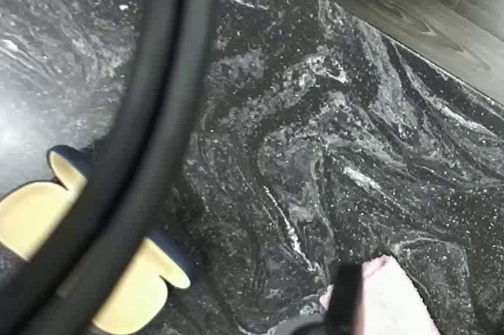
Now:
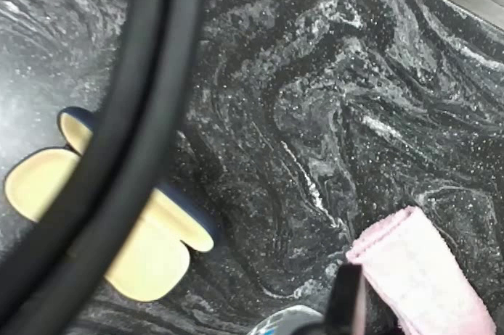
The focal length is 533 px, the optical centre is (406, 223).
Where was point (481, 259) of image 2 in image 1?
[453, 309]
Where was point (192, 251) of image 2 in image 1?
[171, 287]
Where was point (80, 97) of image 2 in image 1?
[72, 133]
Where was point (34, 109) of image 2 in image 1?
[26, 143]
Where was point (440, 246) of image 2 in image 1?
[412, 296]
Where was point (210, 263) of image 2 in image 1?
[188, 299]
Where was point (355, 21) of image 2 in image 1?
[341, 77]
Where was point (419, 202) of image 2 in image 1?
[394, 252]
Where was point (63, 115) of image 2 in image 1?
[52, 153]
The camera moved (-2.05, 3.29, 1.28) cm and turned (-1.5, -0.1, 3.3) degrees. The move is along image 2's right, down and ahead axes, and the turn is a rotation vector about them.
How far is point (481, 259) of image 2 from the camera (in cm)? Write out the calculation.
In image 1: (453, 309)
Lens distortion: small
Corrected for the turn = (453, 309) rotated by (1.5, 0.1, -3.3) degrees = (458, 292)
Disparity in y = 292 - 259 = 33 px
Pixels from centre = 292 - 223 = 69 px
Depth = (focal length * move down - pixels from centre * move ahead) / disparity = (533 * 3.29 - 69 * 1.28) / 33 = (1753.57 - 88.32) / 33 = 1665.25 / 33 = 50.5 cm
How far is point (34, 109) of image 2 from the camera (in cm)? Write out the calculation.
In image 1: (26, 143)
Lens distortion: small
Corrected for the turn = (26, 143) rotated by (1.5, 0.1, -3.3) degrees = (22, 151)
Disparity in y = 151 - 109 = 42 px
Pixels from centre = 151 - 223 = -72 px
Depth = (focal length * move down - pixels from centre * move ahead) / disparity = (533 * 3.29 - (-72) * 1.28) / 42 = (1753.57 - (-92.16)) / 42 = 1845.73 / 42 = 43.9 cm
